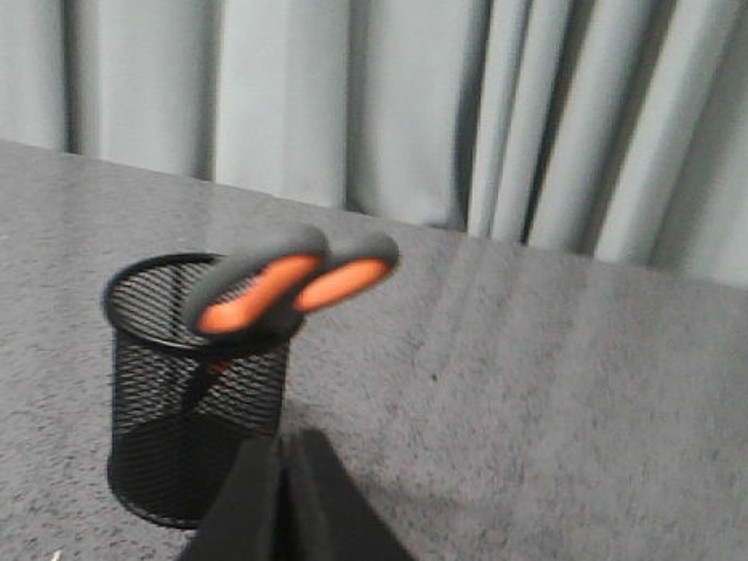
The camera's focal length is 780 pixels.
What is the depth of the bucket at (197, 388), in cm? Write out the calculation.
Actual size ≈ 7.5 cm
Edges: (113, 392), (285, 387)
Apparent size = √((285 − 113)² + (392 − 387)²) = 172 px
Depth = focal length × actual size ÷ apparent size = 780 × 7.5 ÷ 172 = 34.0 cm
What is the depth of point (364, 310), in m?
0.56
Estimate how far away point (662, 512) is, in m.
0.40
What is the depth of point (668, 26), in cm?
64.5
